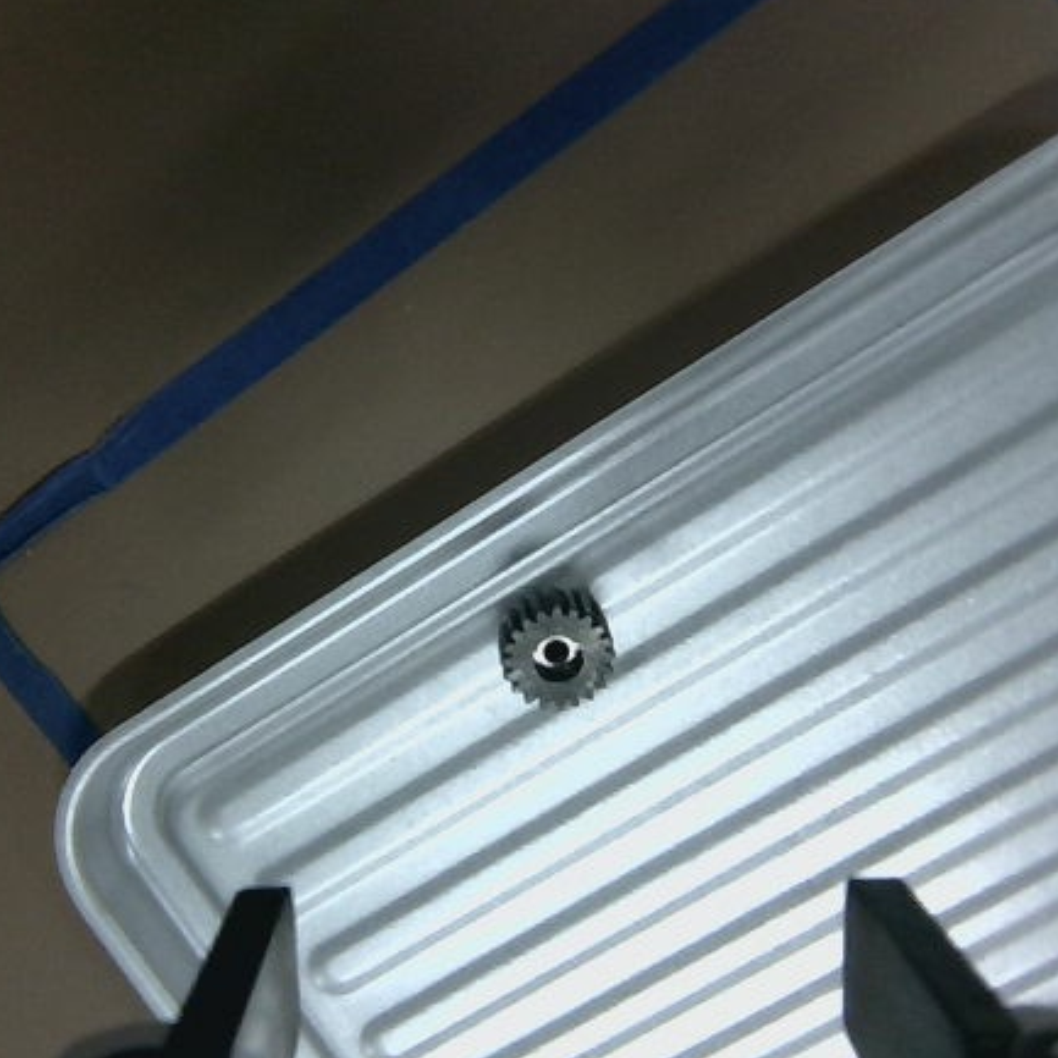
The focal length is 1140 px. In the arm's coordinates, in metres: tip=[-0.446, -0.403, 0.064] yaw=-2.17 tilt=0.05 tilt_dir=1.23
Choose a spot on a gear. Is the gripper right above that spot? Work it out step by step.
Gear: at (555, 641)
Where the gripper would land: (556, 763)
Error right in the image ~ 0.000 m
Error up in the image ~ 0.028 m
Image right, in the arm's axes = (cos(yaw), sin(yaw)) = (cos(-2.17), sin(-2.17)) = (-0.564, -0.826)
Image up, in the arm's axes = (-sin(yaw), cos(yaw)) = (0.826, -0.564)
Move = error right * image right + error up * image up = 0.000 * (-0.564, -0.826) + 0.028 * (0.826, -0.564) = (0.023, -0.016) m
Target = tip + move = (-0.446, -0.403) + (0.023, -0.016) = (-0.423, -0.419) m
Distance to move = sqrt(0.023**2 + (-0.016)**2) = 0.028 m
Lined up (within 0.02 m)? 0.028 >= 0.02, so no
